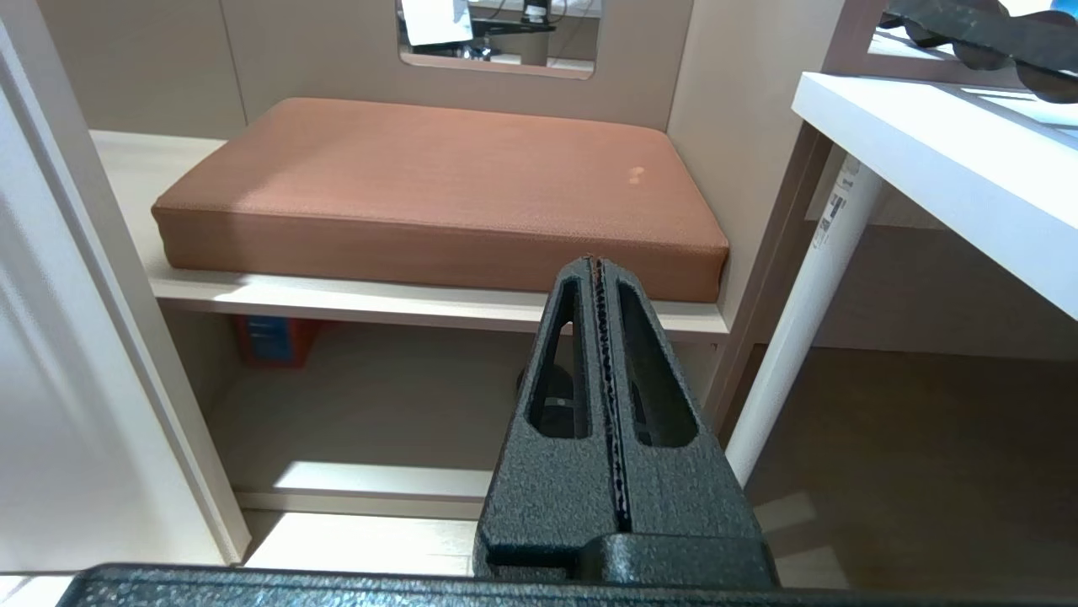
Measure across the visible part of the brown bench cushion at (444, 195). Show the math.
Real size ≈ 65.2 cm
Edge pixels: (180, 179), (711, 213)
Size in pixels = √((711 − 180)² + (213 − 179)²) = 532 px
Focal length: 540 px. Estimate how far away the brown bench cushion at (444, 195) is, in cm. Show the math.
Depth = focal length × real size / size in pixels = 540 × 65.2 / 532 = 66.2 cm
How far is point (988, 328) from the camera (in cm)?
128.9
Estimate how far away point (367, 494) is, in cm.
82.5
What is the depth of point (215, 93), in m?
0.930
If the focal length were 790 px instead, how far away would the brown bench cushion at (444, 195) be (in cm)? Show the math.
Depth = focal length × real size / size in pixels = 790 × 65.2 / 532 = 96.8 cm
